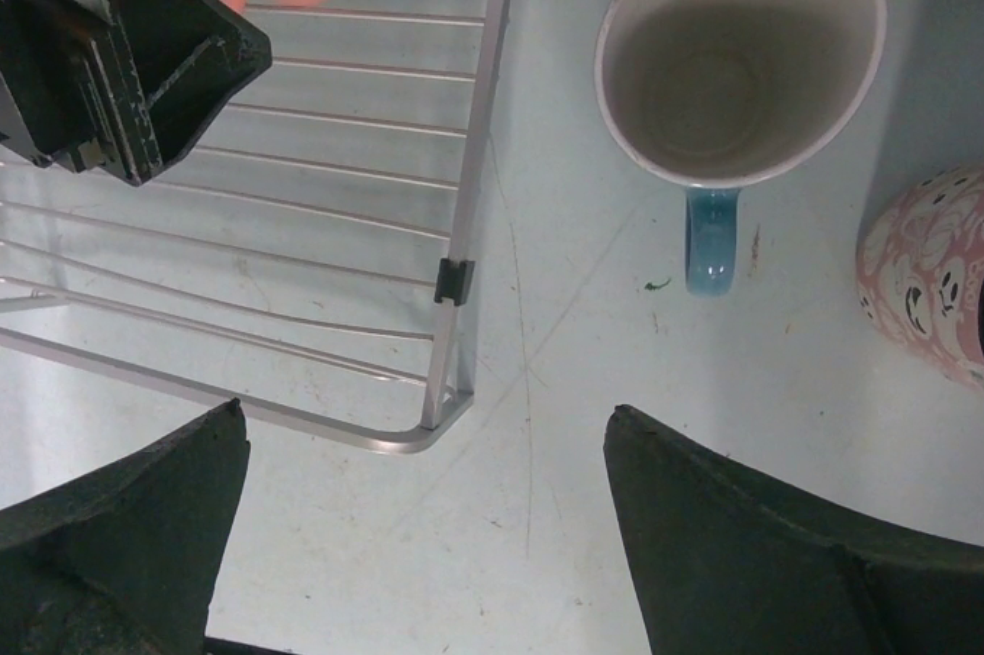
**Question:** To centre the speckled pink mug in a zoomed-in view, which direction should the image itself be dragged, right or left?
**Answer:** left

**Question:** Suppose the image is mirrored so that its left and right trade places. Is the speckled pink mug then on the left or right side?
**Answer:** left

